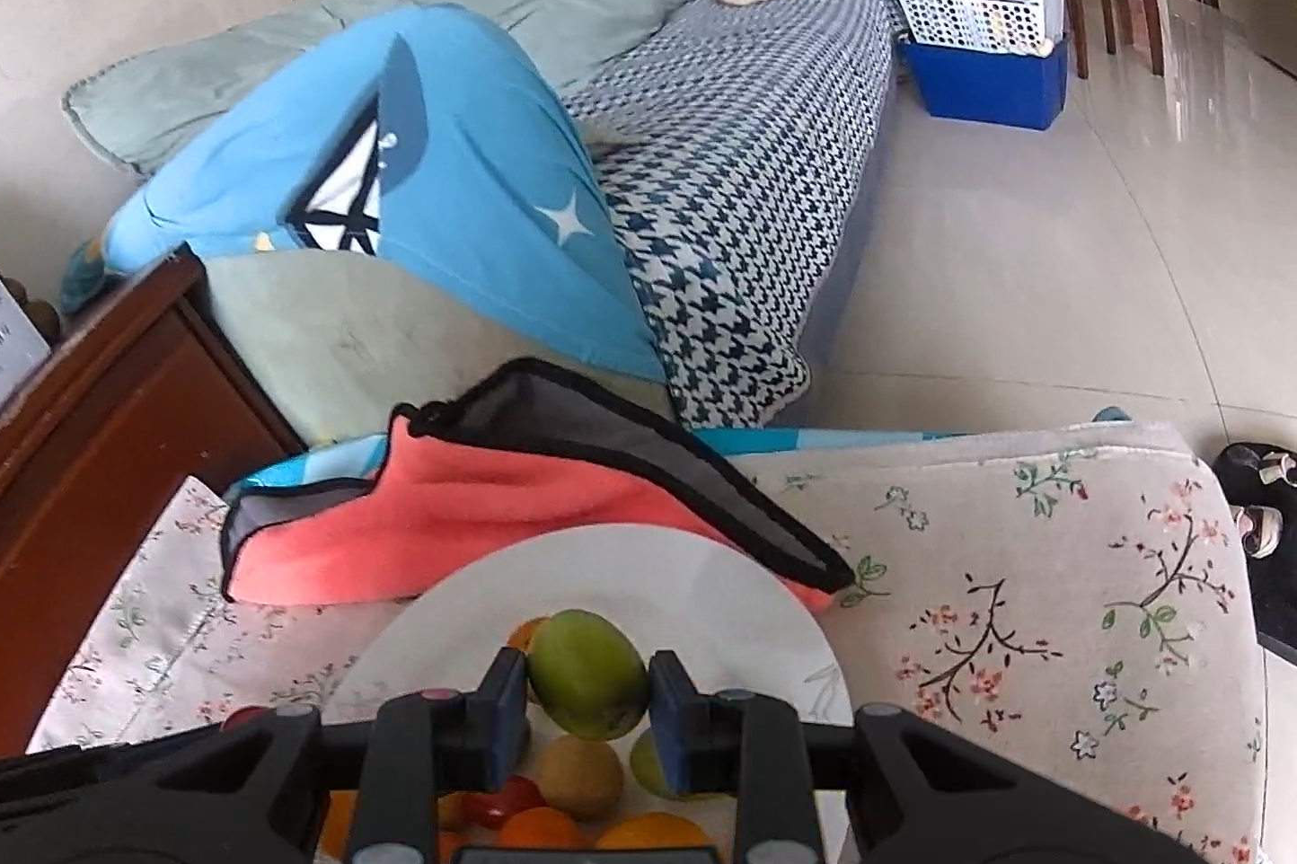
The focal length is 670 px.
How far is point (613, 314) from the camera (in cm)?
32.0
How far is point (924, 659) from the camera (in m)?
0.195
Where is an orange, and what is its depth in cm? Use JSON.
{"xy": [540, 825], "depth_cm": 17.5}
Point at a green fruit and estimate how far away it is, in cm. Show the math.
Pixel: (585, 672)
Opposite edges: (538, 627), (635, 724)
Span in the image = √((635 − 538)² + (724 − 627)²) = 137 px
Real span ≈ 2.8 cm
Depth = focal length × real span / span in the image = 670 × 2.8 / 137 = 13.7 cm
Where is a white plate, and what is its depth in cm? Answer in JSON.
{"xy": [674, 591], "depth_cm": 24.1}
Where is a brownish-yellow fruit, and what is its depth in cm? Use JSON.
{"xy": [575, 773], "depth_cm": 18.7}
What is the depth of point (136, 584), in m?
0.372
